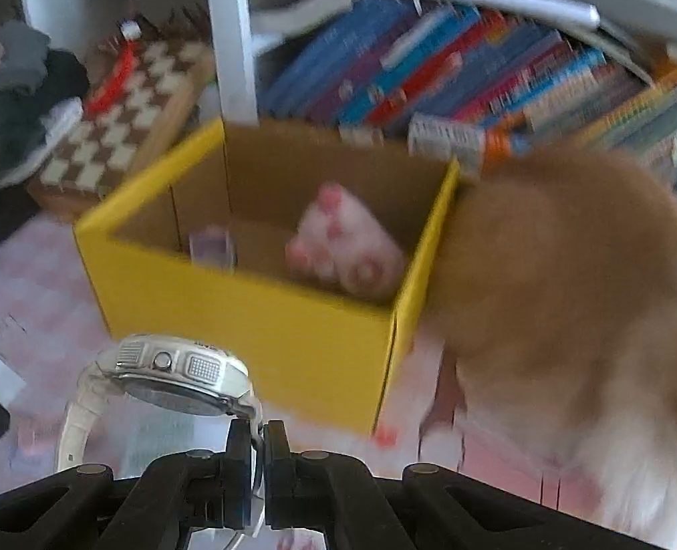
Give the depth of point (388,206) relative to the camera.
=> 46.4 centimetres
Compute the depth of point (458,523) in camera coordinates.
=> 6.7 centimetres
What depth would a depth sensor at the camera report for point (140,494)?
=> 7.2 centimetres
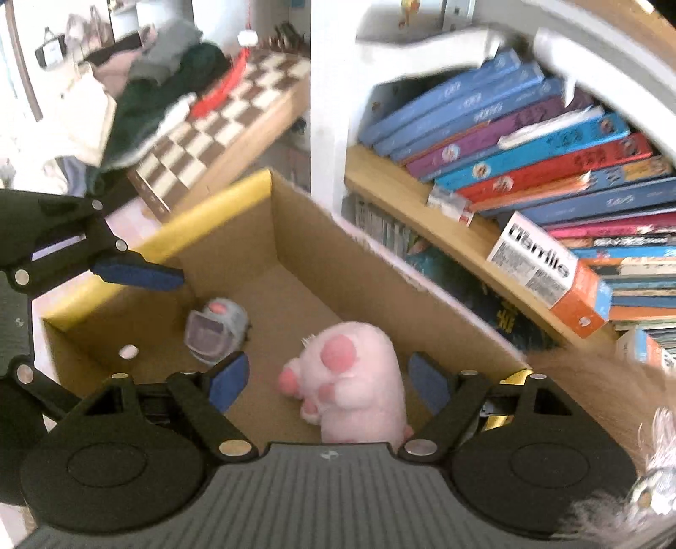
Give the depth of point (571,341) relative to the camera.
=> 24.5 centimetres
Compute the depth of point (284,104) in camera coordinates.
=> 33.0 centimetres
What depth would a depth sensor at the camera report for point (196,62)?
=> 39.3 centimetres
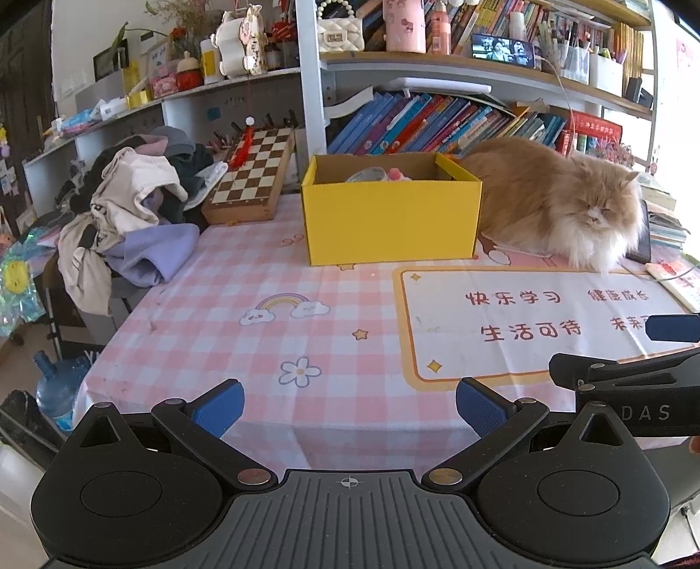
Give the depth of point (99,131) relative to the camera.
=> 75.8 centimetres
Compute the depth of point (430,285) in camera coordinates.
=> 40.8 centimetres
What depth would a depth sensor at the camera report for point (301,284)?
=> 42.4 centimetres
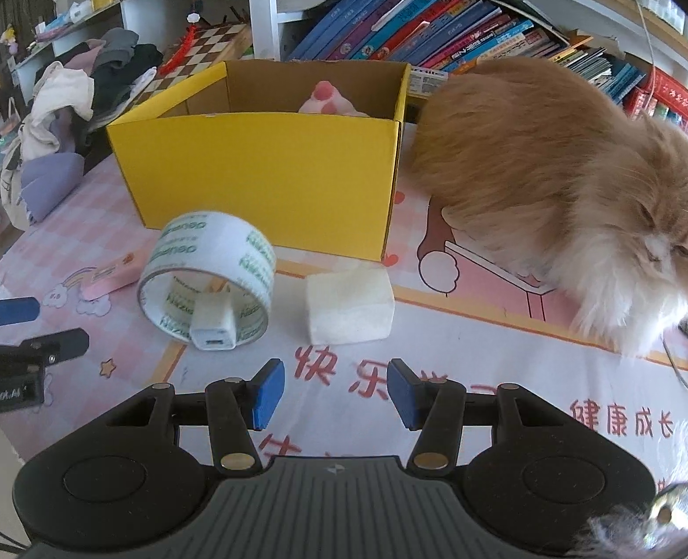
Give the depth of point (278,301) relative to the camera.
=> 23.6 centimetres
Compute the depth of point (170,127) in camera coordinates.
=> 19.6 centimetres
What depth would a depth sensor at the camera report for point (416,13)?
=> 39.8 centimetres
